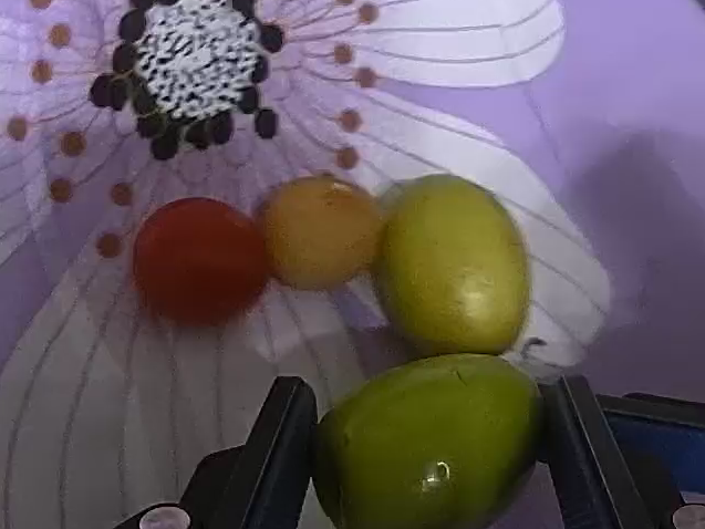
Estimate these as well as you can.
Operator: If this photo were mirrored left-to-right, would the small orange fruit near (322, 229) then appear to the right of the yellow-green mango near (455, 262)?
Robot: yes
Operator: After rotating the image a quarter turn to the left, would the red tomato-like fruit near (200, 259) sit above or below the green mango near (431, 453)?
Robot: below
Operator: Which side of the small orange fruit near (322, 229) is the red tomato-like fruit near (200, 259) on, left or right?
Robot: left
